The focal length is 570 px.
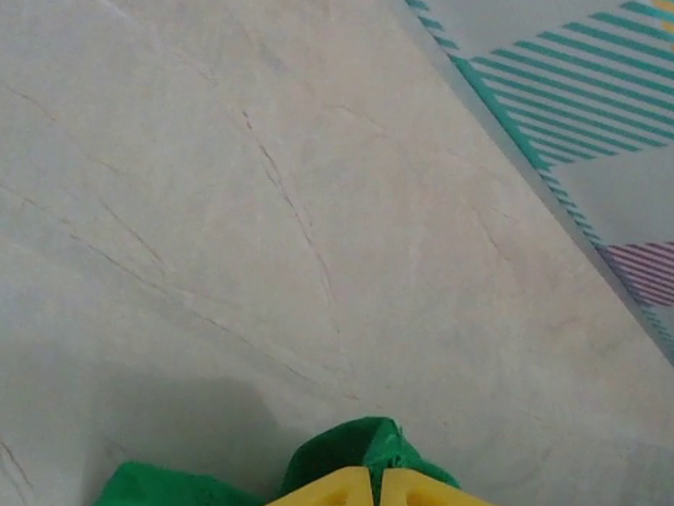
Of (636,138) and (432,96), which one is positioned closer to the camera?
(432,96)

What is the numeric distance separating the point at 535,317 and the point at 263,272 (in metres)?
0.172

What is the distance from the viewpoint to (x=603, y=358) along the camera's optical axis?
0.353 m

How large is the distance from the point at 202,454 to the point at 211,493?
12 millimetres

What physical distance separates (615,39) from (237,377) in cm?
20.9

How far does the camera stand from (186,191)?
0.179 metres

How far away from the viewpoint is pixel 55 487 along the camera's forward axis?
0.152 meters

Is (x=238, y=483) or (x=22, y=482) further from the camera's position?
(x=238, y=483)

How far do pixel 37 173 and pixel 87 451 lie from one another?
0.076 meters

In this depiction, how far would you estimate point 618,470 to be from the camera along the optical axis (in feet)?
1.195

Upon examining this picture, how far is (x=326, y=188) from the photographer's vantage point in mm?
214

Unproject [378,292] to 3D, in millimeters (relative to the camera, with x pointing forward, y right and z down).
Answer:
(228, 17, 16)

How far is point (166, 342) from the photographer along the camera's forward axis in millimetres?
173

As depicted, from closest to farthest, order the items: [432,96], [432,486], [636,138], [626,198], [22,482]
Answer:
1. [432,486]
2. [22,482]
3. [432,96]
4. [636,138]
5. [626,198]

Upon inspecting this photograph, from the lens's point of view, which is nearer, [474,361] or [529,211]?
[474,361]

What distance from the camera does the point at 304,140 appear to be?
0.683 feet

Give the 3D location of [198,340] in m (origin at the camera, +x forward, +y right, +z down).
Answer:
(0.179, -0.043, 0.028)

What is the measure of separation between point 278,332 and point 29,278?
78 mm

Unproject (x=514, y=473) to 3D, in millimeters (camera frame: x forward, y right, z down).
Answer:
(287, 93, 115)

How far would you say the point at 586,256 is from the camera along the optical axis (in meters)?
0.339

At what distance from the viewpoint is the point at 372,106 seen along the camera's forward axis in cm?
23.0

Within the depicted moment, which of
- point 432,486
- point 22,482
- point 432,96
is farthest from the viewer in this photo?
point 432,96

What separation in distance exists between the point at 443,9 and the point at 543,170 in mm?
120
